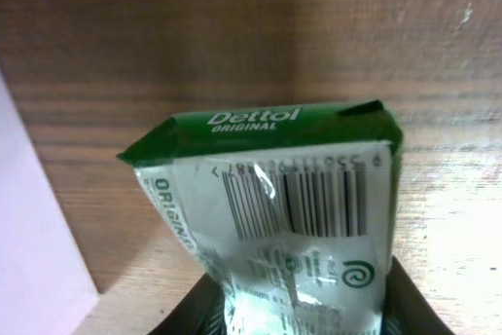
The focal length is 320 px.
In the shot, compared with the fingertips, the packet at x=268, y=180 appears higher.
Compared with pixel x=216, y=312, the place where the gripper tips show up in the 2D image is higher.
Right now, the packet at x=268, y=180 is 4.7 centimetres from the gripper tips.
